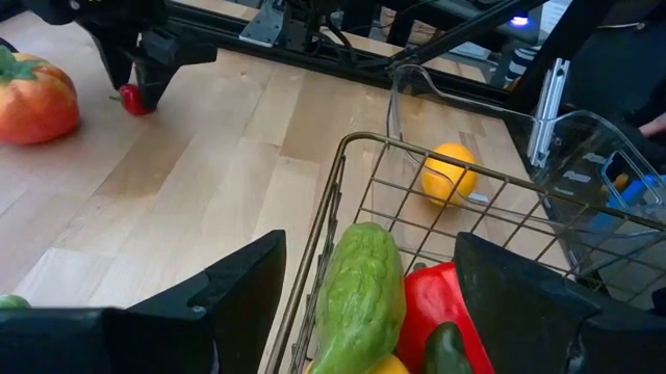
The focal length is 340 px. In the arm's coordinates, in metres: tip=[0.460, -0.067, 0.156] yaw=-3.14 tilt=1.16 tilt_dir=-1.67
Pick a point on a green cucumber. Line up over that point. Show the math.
Green cucumber: pixel (358, 291)
Going straight down, the gripper lands at: (324, 334)
Error right in the picture ≈ 0.017 m
Error up in the picture ≈ 0.023 m
Picture right, in the arm's axes = (cos(yaw), sin(yaw)) = (cos(-3.14), sin(-3.14)) = (-1.000, -0.002)
Picture up, in the arm's axes = (-sin(yaw), cos(yaw)) = (0.002, -1.000)
Move = error right × picture right + error up × picture up = 0.017 × (-1.000, -0.002) + 0.023 × (0.002, -1.000) = (-0.017, -0.023) m
New position = tip + move = (0.460, -0.067) + (-0.017, -0.023) = (0.443, -0.090) m
Distance to move = √((-0.017)² + (-0.023)²) = 0.029 m
Lined up to begin with (within 0.02 m)? 0.029 ≥ 0.02, so no
